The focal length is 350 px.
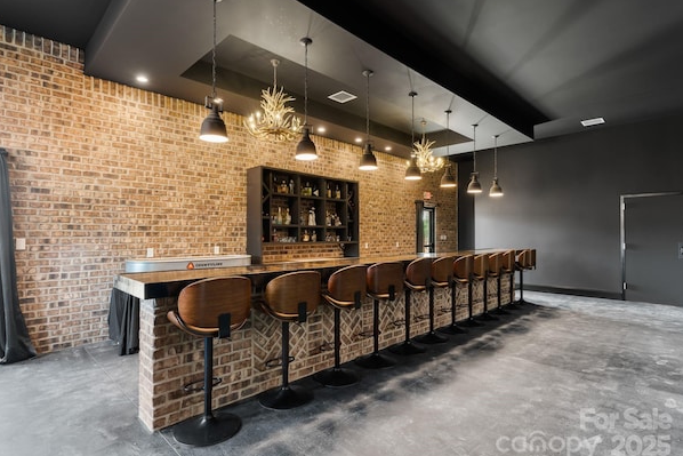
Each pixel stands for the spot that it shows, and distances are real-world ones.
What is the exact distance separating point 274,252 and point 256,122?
210 centimetres

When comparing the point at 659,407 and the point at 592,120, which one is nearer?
the point at 659,407

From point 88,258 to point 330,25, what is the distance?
12.2 feet

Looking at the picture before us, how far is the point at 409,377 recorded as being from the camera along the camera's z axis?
3.24 m

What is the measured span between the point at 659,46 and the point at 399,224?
204 inches

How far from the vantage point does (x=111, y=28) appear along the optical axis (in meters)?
3.25

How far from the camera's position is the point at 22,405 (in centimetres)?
264

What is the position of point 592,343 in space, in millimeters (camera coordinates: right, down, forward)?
(3088, 1427, 4419)

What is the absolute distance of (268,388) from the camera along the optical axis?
2.97m

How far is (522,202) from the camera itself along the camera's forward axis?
886cm

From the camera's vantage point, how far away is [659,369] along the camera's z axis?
11.7ft

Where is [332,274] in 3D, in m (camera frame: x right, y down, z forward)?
(-0.08, 0.40, 3.01)

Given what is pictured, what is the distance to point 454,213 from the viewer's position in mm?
10403

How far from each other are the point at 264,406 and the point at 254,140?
4.16m

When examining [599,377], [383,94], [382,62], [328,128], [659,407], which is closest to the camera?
[659,407]

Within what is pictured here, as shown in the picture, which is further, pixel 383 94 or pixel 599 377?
pixel 383 94

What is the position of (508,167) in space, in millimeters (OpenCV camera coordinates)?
(4228, -1527, 9065)

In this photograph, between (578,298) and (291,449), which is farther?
(578,298)

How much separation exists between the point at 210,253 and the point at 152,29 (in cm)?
287

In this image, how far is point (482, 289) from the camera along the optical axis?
233 inches

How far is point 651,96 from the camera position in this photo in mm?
5852

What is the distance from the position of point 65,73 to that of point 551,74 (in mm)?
6138

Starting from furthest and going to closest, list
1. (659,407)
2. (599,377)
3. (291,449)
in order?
(599,377), (659,407), (291,449)
